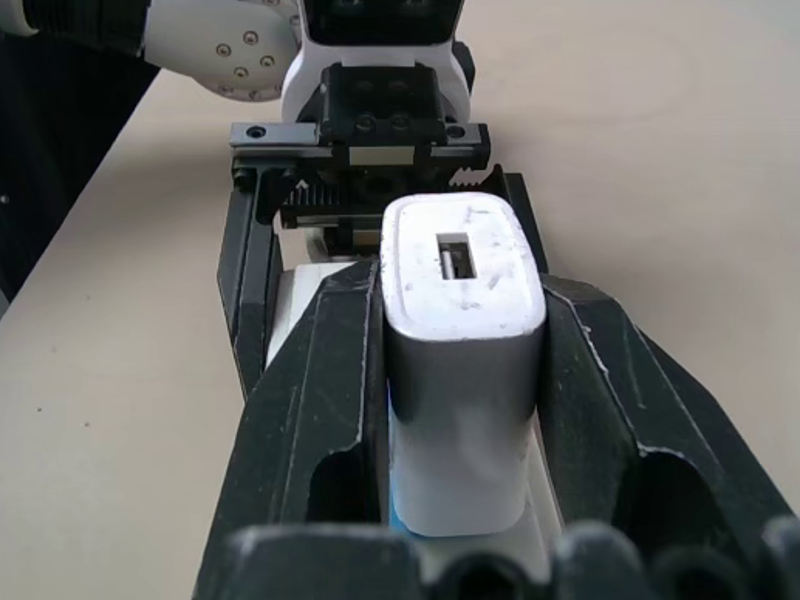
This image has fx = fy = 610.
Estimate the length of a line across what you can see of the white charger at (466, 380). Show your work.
Physical span ≈ 5.7 cm
Edge pixels: (459, 194), (473, 536)
Apparent span = √((473 - 459)² + (536 - 194)²) = 342 px
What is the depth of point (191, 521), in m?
0.147
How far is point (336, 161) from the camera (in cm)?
17.8
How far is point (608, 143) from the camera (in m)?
0.295
